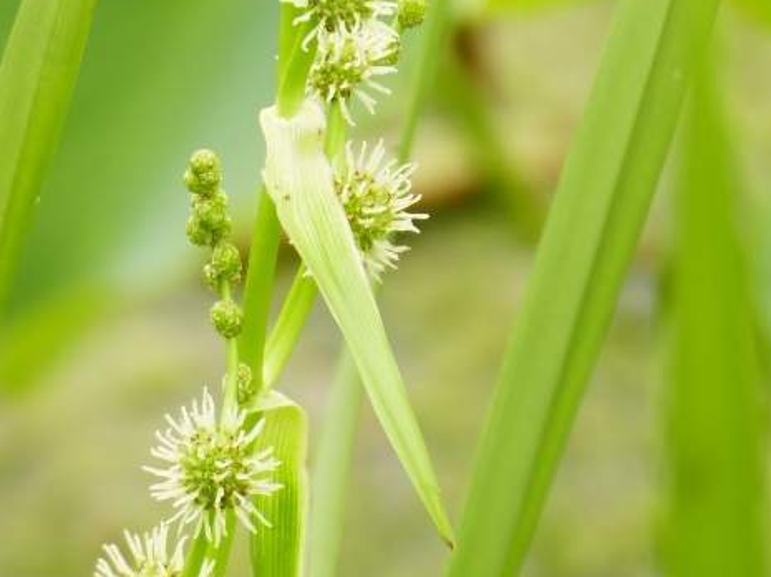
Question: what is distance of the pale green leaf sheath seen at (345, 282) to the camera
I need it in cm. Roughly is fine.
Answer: Estimated at 35 cm.

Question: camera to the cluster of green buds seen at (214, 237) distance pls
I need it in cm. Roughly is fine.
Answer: Around 38 cm.

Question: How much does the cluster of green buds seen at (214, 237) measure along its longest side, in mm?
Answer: My estimate is 26 mm.

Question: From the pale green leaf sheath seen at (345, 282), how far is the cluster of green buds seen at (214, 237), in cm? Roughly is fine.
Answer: It's about 3 cm.

